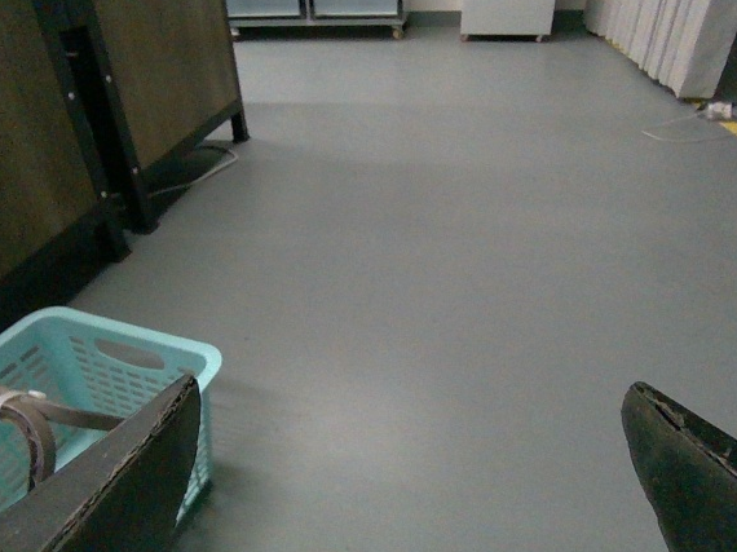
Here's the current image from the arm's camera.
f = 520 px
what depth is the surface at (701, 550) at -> 7.9 cm
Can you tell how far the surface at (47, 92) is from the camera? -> 88.1 cm
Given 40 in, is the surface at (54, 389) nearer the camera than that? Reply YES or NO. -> YES
